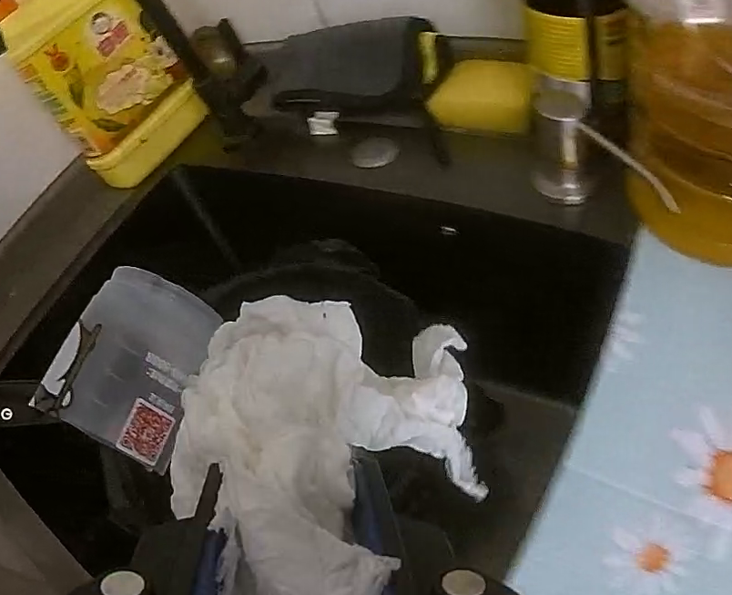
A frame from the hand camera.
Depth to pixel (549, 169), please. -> About 31.7cm from the camera.
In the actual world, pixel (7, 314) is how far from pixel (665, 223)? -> 51.0cm
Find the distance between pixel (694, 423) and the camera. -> About 21.7cm from the camera.
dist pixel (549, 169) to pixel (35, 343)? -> 40.9cm or so.
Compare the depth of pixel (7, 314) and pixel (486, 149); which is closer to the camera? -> Pixel (486, 149), I think.
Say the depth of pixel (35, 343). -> Approximately 40.5cm.
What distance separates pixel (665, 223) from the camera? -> I'd estimate 26.9cm.
